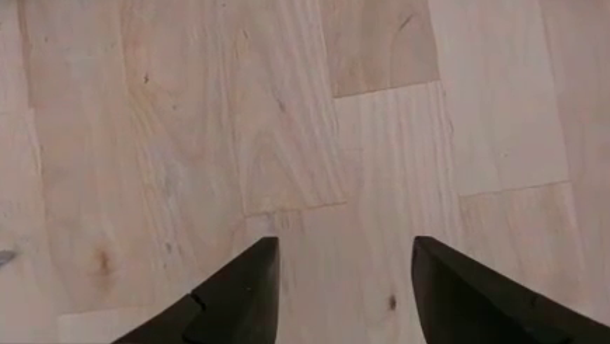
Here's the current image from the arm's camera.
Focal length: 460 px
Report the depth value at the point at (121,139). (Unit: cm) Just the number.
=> 21.0
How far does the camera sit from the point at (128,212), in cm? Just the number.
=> 20.7
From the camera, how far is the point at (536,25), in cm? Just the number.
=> 19.9
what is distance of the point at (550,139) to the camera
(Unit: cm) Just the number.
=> 19.5
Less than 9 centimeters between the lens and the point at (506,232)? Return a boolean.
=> false
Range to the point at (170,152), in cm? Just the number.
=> 20.7
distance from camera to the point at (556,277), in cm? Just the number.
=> 19.0
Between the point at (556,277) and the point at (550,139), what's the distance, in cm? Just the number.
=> 5.8
